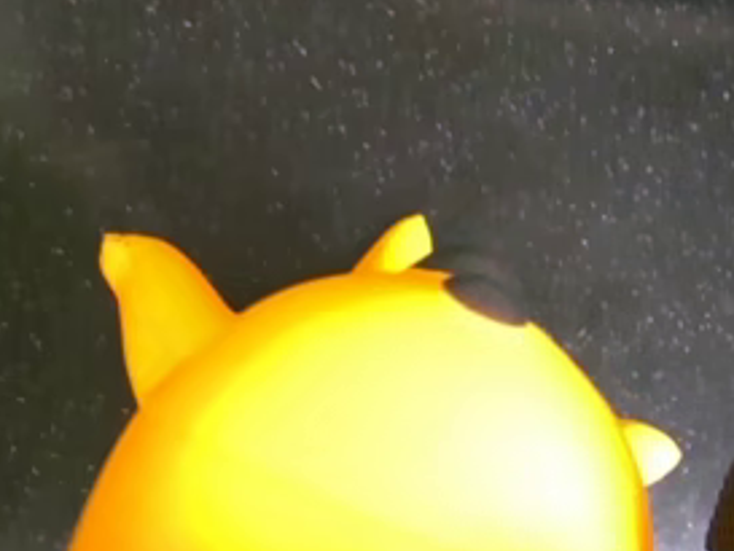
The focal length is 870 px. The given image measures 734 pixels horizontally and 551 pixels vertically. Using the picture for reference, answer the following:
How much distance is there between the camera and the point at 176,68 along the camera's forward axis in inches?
8.44

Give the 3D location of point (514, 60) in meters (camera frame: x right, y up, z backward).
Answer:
(0.036, 0.054, -0.222)

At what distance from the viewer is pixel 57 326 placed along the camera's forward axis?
0.202 m

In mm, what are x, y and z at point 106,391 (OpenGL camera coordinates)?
(-62, -27, -201)

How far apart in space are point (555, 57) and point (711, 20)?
40 millimetres

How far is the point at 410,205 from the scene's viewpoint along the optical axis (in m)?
0.214

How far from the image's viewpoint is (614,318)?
0.214 m

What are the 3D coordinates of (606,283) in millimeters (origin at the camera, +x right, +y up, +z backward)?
(55, -2, -215)

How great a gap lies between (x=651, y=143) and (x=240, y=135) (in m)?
0.100

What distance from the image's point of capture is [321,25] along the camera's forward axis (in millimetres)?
219

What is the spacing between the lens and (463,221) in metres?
0.215

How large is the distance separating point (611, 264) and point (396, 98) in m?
0.065

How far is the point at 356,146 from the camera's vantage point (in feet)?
0.706

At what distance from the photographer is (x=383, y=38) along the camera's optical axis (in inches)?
8.67

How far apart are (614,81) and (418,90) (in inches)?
1.89

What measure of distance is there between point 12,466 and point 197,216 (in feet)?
0.241

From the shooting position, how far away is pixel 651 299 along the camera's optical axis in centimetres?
21.5

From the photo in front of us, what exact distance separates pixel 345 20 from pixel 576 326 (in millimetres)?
94
